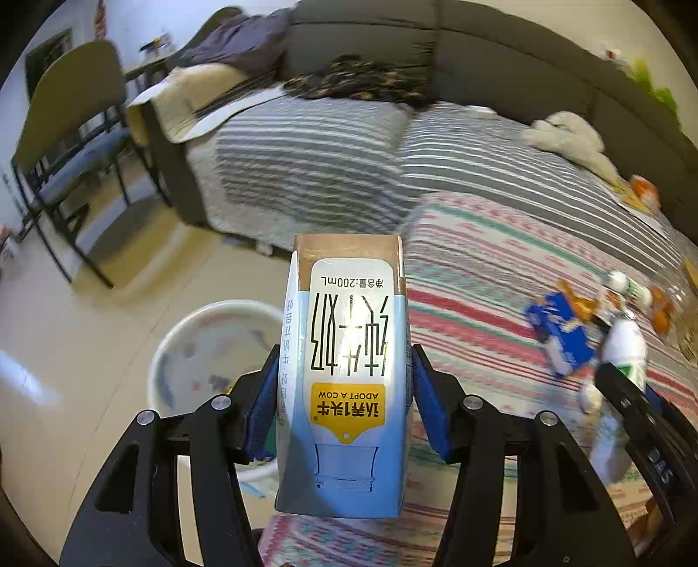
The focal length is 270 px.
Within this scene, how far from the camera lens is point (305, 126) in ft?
1.485

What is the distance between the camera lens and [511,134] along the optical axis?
50.8cm

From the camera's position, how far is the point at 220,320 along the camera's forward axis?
0.933 feet

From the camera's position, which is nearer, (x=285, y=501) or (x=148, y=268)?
(x=285, y=501)

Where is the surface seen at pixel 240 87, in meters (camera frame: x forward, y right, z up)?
(0.644, -0.353, 0.639)

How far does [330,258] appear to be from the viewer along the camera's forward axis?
4.29 inches

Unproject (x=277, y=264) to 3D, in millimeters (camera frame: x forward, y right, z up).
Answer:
(730, -199, 55)

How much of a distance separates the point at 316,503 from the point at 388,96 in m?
0.747

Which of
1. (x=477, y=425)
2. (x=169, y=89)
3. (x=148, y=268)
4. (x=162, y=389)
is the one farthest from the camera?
(x=148, y=268)

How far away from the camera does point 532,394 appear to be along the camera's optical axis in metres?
0.200

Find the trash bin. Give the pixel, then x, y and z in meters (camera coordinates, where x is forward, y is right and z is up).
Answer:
(205, 344), at (0.294, -0.178, -0.074)

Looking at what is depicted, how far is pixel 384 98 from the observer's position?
0.556 metres

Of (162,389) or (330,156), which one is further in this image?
(330,156)

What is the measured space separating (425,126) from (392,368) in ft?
1.944

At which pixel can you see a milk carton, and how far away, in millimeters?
(344, 375), 90 millimeters

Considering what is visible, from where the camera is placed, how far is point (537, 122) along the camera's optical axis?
0.520m

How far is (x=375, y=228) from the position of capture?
515mm

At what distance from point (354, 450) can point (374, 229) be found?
18.59 inches

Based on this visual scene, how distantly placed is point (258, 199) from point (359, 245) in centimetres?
55.2
